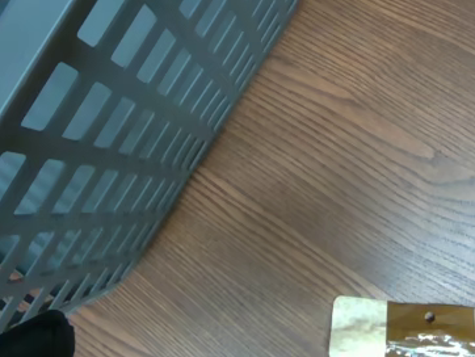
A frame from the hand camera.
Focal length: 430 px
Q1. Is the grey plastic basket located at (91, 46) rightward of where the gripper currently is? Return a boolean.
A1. false

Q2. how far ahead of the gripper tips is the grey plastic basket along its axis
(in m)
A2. around 0.090 m

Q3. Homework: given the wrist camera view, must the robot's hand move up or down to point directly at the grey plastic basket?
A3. up

